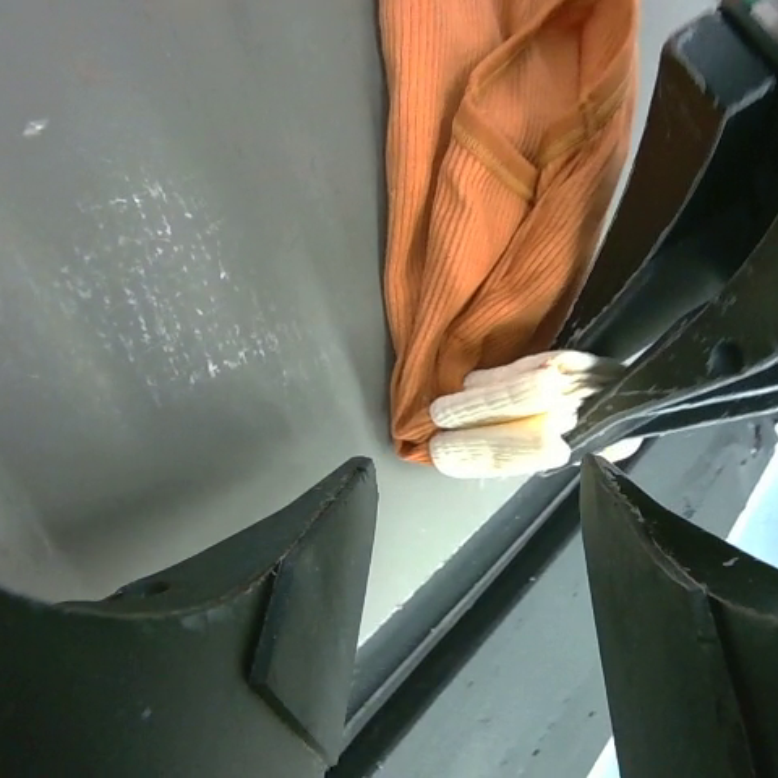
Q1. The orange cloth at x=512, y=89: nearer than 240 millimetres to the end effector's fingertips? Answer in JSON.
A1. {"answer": true}

